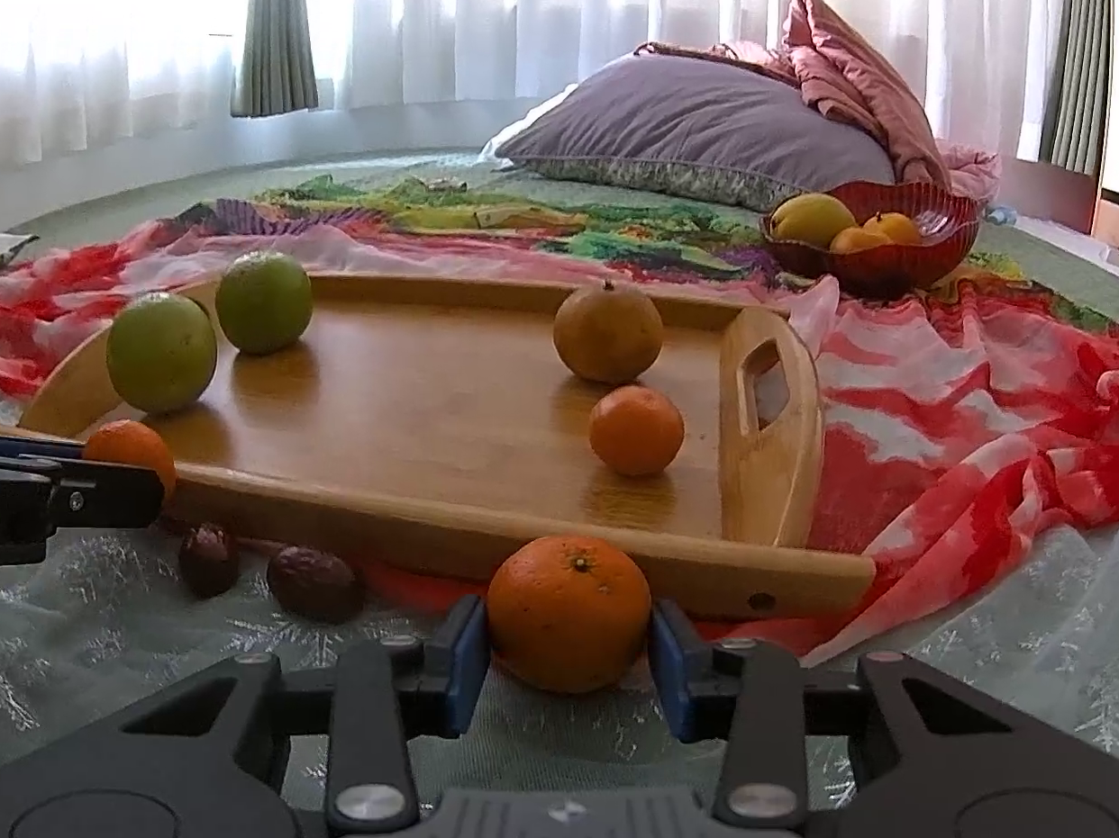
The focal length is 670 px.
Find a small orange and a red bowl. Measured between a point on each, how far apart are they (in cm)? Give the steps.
Small orange: at (634, 424), depth ≈ 23.9 cm
Red bowl: at (930, 201), depth ≈ 60.0 cm
Offset across the image ≈ 43.6 cm
Depth offset = 60.0 − 23.9 = 36.1 cm
Straight-line distance = √(offset across the image² + depth offset²) = √(43.6² + 36.1²) = 56.6 cm
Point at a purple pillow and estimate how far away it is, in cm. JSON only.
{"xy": [710, 131], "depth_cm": 93.1}
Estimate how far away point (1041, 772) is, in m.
0.051
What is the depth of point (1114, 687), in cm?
14.7
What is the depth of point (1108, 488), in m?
0.236
